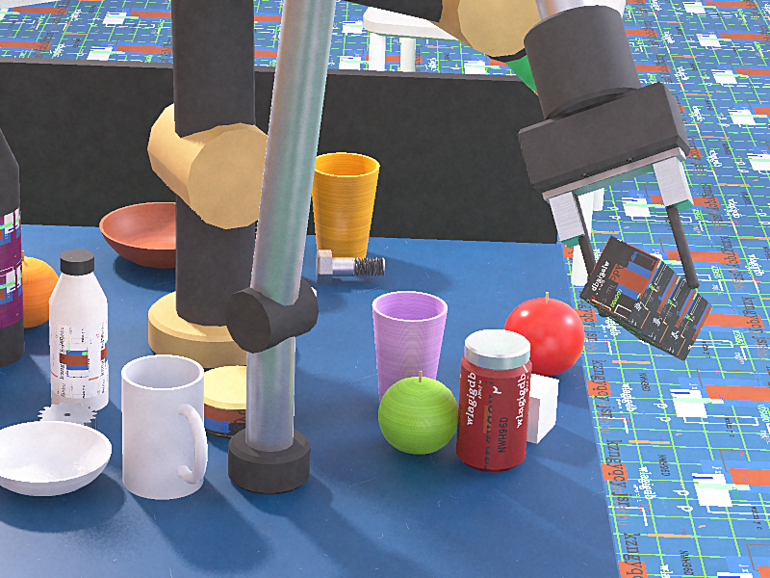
Input: closer to camera: the box near (646, 298) or the mug near (163, 427)?
Output: The box
Input: is the surface at (512, 372) nearer to camera compared to the surface at (129, 224)
Output: Yes
Input: For the log: distance between the mug near (163, 427) and the box near (646, 298) in feet?
Output: 1.7 ft
Input: Need depth of the surface at (666, 178) from the camera. Report lengths in feet.
Output: 5.1 ft
Input: Estimate the distance between the camera and the bottle near (78, 333). Report lengths in feet.
Output: 6.4 ft
Input: Estimate the true distance between the bottle near (78, 333) and the bowl near (51, 457). Report lengths in feet.
Output: 0.4 ft
